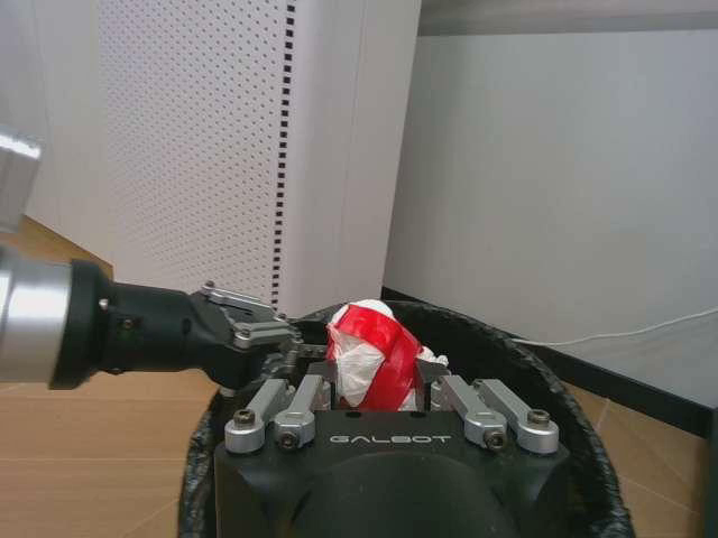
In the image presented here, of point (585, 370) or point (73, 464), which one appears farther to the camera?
point (585, 370)

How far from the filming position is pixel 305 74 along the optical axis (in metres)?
0.580

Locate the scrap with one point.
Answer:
[371,350]

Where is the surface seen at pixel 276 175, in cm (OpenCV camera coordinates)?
(-11.0, -14.1, 62.6)

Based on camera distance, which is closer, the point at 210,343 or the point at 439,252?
the point at 210,343

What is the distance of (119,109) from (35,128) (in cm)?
59.8

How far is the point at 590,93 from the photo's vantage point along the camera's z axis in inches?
32.60

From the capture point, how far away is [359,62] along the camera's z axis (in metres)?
0.647

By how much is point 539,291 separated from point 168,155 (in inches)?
31.67

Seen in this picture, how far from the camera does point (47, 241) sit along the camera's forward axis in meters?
1.425

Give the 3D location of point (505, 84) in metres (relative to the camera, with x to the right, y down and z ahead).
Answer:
(0.321, -0.402, 0.920)

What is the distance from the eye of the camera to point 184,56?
69.0 cm

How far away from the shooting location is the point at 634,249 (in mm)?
839

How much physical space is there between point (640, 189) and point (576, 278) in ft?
0.684

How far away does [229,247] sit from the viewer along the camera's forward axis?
0.723 metres

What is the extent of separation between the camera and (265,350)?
263mm

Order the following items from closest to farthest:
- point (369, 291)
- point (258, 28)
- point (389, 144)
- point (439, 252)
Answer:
point (258, 28)
point (389, 144)
point (369, 291)
point (439, 252)

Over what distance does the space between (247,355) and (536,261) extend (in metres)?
0.849
